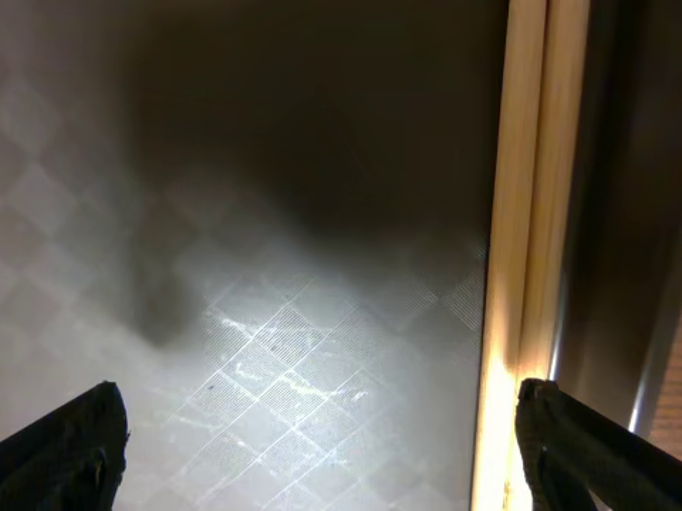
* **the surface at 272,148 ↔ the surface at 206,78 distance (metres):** 0.019
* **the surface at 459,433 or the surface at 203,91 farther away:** surface at 459,433
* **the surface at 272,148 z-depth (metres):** 0.099
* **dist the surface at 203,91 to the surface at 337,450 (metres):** 0.096
